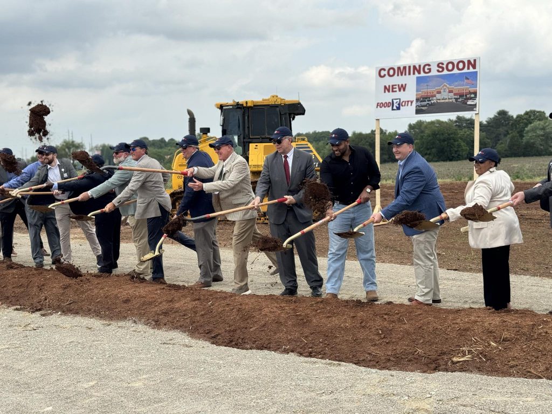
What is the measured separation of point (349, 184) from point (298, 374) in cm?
343

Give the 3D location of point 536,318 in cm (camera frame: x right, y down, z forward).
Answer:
(250, 107, 658)

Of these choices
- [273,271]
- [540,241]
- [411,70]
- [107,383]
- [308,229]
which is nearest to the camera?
[107,383]

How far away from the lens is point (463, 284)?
9.90 m

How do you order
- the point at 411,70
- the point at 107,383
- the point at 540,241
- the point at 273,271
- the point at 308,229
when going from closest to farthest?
1. the point at 107,383
2. the point at 308,229
3. the point at 273,271
4. the point at 540,241
5. the point at 411,70

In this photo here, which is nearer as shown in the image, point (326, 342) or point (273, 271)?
point (326, 342)

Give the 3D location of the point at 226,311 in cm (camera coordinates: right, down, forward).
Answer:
(-55, 115, 754)

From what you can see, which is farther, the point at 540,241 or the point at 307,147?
the point at 307,147

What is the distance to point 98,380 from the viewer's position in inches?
226

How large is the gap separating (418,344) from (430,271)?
2.09m

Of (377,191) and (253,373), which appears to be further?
(377,191)

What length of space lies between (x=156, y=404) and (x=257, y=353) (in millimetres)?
1463

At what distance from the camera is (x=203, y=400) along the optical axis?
5.16 m

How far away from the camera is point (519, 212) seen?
2231 cm

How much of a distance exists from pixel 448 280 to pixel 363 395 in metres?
5.50

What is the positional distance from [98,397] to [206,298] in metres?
2.86

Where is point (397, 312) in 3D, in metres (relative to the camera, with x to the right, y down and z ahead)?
(1.23, 1.08, 6.99)

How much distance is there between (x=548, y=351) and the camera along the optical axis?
5812 mm

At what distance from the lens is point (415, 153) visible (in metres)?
8.36

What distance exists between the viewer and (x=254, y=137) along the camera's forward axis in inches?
769

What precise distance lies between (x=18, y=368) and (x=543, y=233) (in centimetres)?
1372

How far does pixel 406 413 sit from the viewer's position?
4.74 m

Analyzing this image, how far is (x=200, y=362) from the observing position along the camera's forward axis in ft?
20.2
